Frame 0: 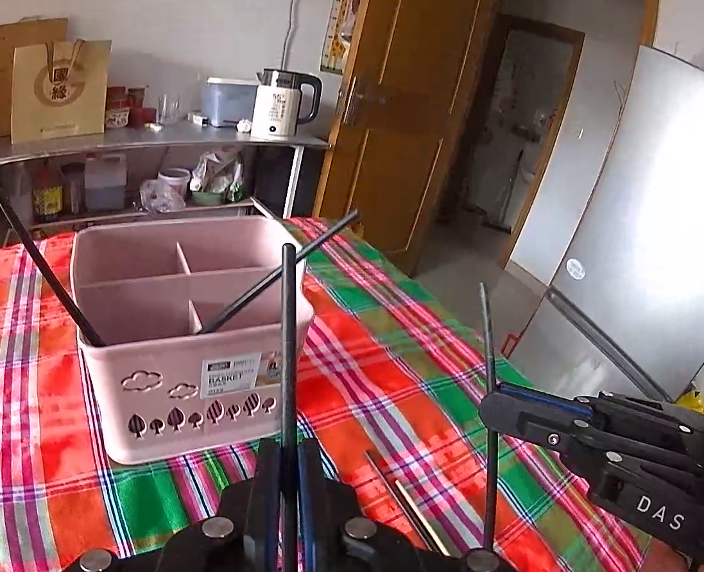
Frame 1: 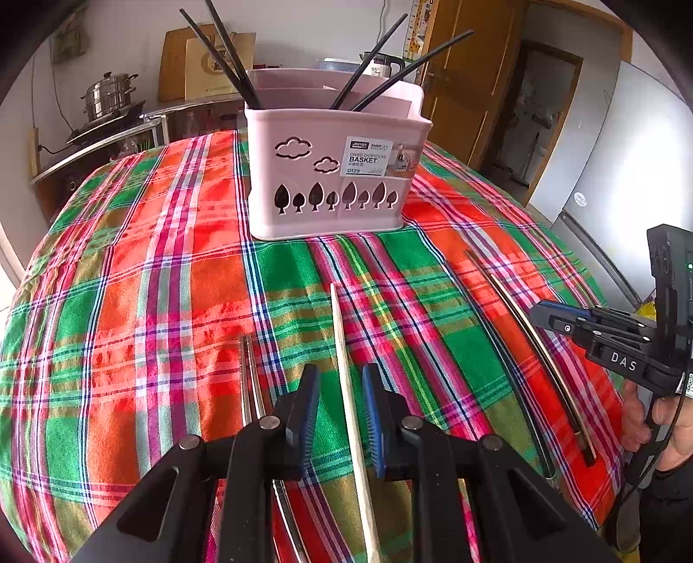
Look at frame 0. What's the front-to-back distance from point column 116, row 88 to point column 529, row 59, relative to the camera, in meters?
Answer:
1.743
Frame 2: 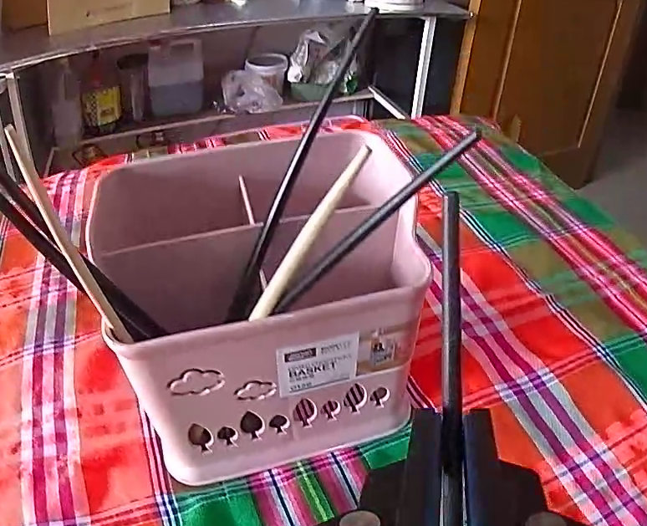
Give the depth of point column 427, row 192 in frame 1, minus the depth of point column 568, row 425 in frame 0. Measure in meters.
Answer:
0.178
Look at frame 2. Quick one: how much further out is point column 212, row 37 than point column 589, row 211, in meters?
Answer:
0.939
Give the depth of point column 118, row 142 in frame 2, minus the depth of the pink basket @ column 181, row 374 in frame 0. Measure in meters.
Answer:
1.218
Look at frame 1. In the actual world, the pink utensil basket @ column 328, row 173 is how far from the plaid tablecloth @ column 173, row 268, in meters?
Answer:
0.142
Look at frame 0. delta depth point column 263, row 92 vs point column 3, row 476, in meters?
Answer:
0.978
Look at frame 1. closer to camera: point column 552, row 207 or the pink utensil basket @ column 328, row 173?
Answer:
pink utensil basket @ column 328, row 173
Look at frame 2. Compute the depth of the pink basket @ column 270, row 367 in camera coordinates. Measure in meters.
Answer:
0.226
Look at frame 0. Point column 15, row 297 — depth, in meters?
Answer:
0.327
